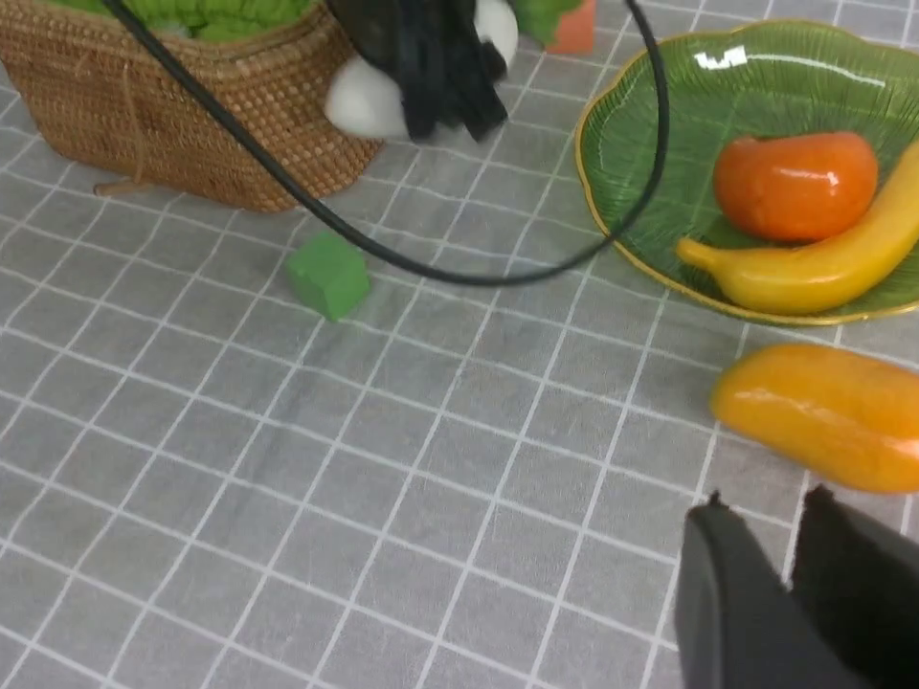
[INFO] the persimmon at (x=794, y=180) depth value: 18.8 in
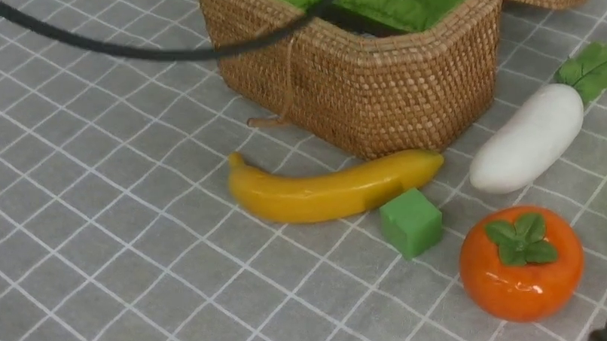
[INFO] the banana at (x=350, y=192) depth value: 21.6 in
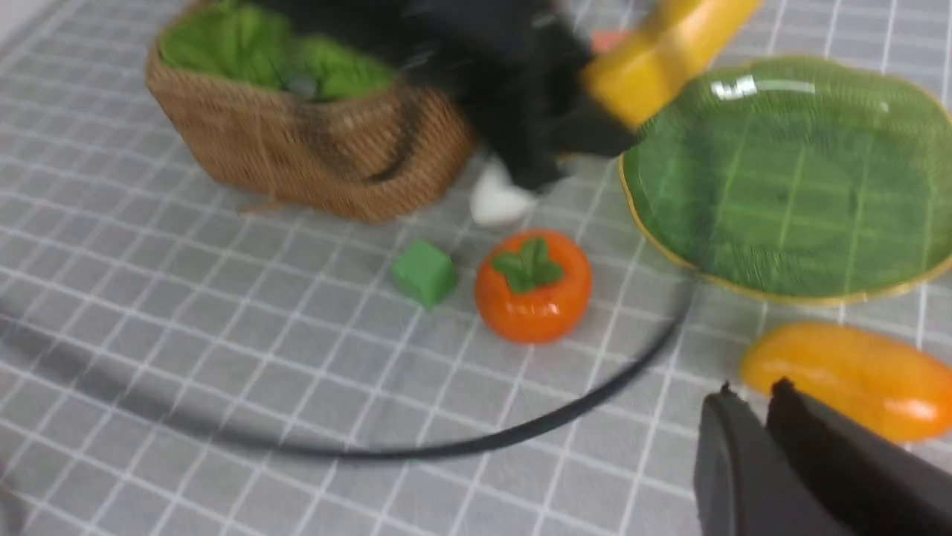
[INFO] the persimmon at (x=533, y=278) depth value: 18.2 in
